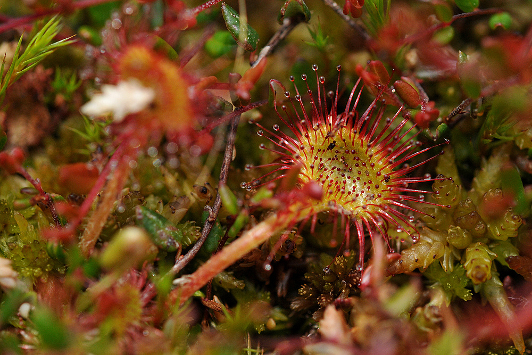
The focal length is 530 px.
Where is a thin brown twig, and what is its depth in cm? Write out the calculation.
Pixel: (217, 200)
Endpoints: (174, 274), (239, 116)
Size in pixels = √((239 − 174)² + (274 − 116)²) = 171 px
Physical size ≈ 1.6 cm
Distance from the camera = focal length × physical size ÷ size in pixels = 530 × 1.6 ÷ 171 = 5.0 cm
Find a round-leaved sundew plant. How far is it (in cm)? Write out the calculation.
Pixel: (332, 173)
Endpoints: (170, 298), (408, 120)
Size in pixels = √((408 − 170)² + (298 − 120)²) = 297 px
Physical size ≈ 2.9 cm
Distance from the camera = focal length × physical size ÷ size in pixels = 530 × 2.9 ÷ 297 = 5.2 cm
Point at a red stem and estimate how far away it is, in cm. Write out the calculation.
Pixel: (448, 23)
Endpoints: (402, 41), (499, 8)
Size in pixels = √((499 − 402)² + (41 − 8)²) = 102 px
Physical size ≈ 1.0 cm
Distance from the camera = focal length × physical size ÷ size in pixels = 530 × 1.0 ÷ 102 = 5.2 cm
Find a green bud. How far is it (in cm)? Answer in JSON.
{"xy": [127, 249], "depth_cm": 3.8}
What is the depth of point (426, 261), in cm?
4.9
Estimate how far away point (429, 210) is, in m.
0.052
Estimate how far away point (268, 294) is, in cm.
5.1
